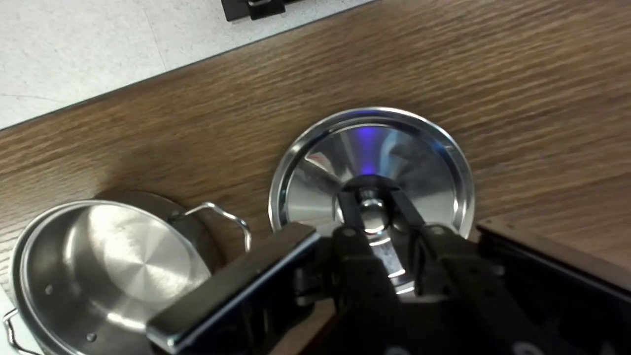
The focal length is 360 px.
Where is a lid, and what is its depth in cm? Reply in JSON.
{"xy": [382, 142], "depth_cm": 16.8}
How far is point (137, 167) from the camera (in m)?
0.185
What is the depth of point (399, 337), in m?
0.074
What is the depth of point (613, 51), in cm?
15.5
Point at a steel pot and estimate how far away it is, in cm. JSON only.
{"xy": [112, 252], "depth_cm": 20.1}
